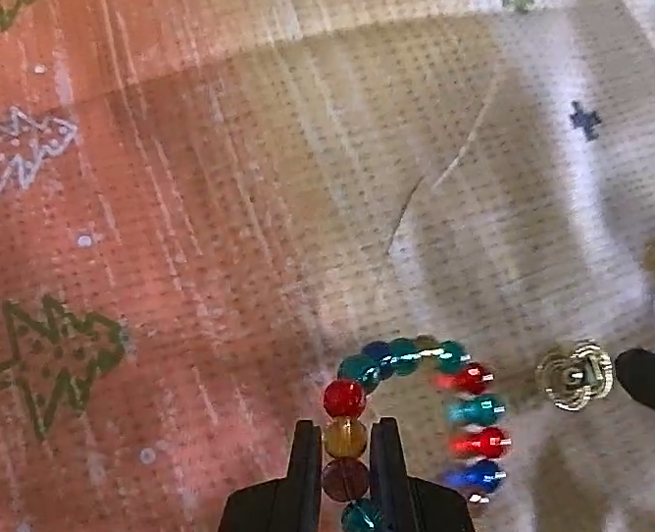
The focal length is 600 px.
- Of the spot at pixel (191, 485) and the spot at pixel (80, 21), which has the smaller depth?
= spot at pixel (191, 485)
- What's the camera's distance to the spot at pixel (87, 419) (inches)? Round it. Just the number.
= 6
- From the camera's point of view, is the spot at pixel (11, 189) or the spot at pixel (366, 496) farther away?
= spot at pixel (11, 189)
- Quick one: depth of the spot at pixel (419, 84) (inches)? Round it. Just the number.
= 8
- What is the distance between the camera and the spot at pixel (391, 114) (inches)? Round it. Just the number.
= 7
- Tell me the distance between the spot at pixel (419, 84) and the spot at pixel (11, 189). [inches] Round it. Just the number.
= 5
